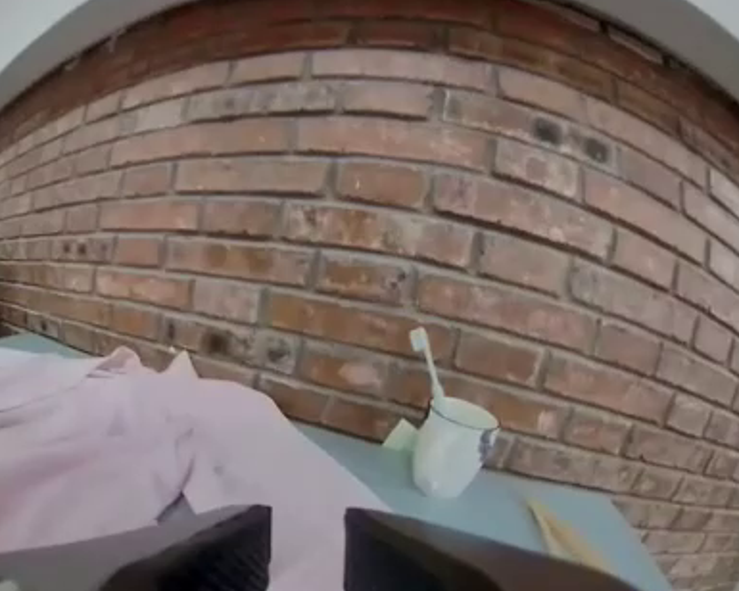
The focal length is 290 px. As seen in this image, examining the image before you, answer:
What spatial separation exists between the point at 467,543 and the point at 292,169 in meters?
0.402

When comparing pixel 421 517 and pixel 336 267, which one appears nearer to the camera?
pixel 421 517

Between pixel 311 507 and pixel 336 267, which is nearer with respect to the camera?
pixel 311 507

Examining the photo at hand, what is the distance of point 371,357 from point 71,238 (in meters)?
0.613

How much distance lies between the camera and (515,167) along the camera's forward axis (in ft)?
1.138

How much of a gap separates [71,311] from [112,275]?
158 millimetres

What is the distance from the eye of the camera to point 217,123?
0.375m

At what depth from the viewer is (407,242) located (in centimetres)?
35.4

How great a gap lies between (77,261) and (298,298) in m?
0.470

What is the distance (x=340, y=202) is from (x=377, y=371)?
0.213m

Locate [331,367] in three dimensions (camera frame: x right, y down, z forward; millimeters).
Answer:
(-47, 91, 359)

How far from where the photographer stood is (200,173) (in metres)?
0.375

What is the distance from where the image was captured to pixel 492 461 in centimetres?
34.2

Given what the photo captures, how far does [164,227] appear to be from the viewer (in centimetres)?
37.9

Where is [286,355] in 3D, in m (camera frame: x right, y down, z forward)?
(-0.107, 0.078, 0.363)

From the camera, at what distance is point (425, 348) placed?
31.6cm

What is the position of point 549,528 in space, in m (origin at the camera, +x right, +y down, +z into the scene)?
(0.207, 0.228, 0.230)

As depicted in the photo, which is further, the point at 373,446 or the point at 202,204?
the point at 202,204

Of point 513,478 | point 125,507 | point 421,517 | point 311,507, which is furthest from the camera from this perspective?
point 513,478

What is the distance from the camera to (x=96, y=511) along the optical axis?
10.5cm

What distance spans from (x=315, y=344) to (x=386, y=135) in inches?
10.88

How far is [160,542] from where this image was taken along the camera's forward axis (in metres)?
0.044

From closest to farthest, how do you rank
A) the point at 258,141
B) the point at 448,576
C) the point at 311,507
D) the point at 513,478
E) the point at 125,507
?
the point at 448,576 → the point at 125,507 → the point at 311,507 → the point at 513,478 → the point at 258,141
